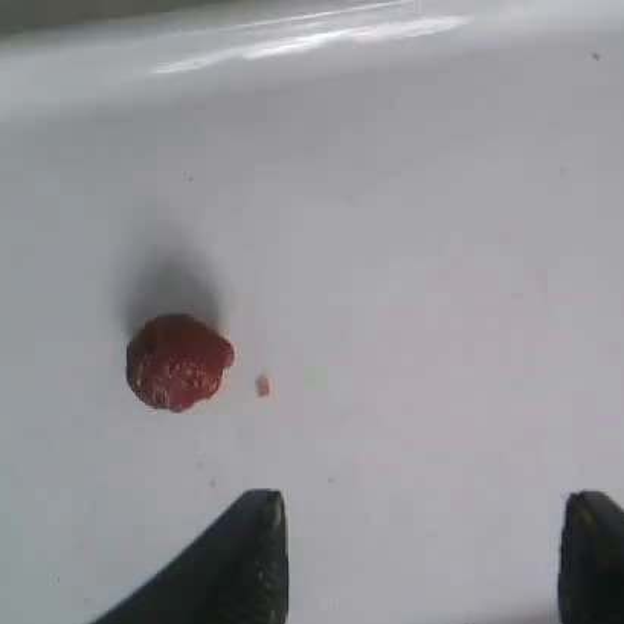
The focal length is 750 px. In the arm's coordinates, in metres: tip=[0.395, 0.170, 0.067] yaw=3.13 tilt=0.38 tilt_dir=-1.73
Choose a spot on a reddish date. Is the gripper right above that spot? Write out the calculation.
Reddish date: pixel (179, 359)
Going straight down, the gripper lands at: (396, 458)
Offset right in the picture ≈ -0.054 m
Offset up in the picture ≈ 0.027 m
Picture right, in the arm's axes = (cos(yaw), sin(yaw)) = (cos(3.13), sin(3.13)) = (-1.000, 0.012)
Picture up, in the arm's axes = (-sin(yaw), cos(yaw)) = (-0.012, -1.000)
Move = offset right × picture right + offset up × picture up = -0.054 × (-1.000, 0.012) + 0.027 × (-0.012, -1.000) = (0.054, -0.028) m
New position = tip + move = (0.395, 0.170) + (0.054, -0.028) = (0.449, 0.142) m
Length of the move = √(0.054² + (-0.028)²) = 0.061 m
Lined up (within 0.02 m)? 0.061 ≥ 0.02, so no
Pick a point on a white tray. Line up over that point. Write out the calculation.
White tray: pixel (461, 217)
Going straight down, the gripper lands at: (396, 458)
Offset right in the picture ≈ 0.017 m
Offset up in the picture ≈ 0.068 m
Picture right, in the arm's axes = (cos(yaw), sin(yaw)) = (cos(3.13), sin(3.13)) = (-1.000, 0.012)
Picture up, in the arm's axes = (-sin(yaw), cos(yaw)) = (-0.012, -1.000)
Move = offset right × picture right + offset up × picture up = 0.017 × (-1.000, 0.012) + 0.068 × (-0.012, -1.000) = (-0.018, -0.068) m
New position = tip + move = (0.395, 0.170) + (-0.018, -0.068) = (0.377, 0.102) m
Length of the move = √((-0.018)² + (-0.068)²) = 0.070 m
Lined up to begin with (within 0.02 m)? 0.070 ≥ 0.02, so no
